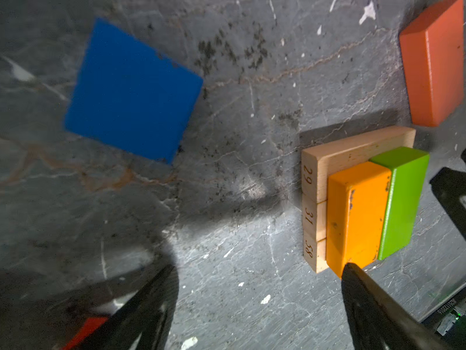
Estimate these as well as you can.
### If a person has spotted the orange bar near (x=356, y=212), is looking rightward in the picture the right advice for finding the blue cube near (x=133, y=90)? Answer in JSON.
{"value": "no"}

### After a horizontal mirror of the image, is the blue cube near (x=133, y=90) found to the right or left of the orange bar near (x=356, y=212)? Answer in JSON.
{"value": "right"}

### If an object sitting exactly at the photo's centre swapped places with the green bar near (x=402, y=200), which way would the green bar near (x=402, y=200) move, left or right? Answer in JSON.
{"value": "left"}

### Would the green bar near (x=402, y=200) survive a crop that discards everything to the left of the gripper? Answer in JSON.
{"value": "yes"}

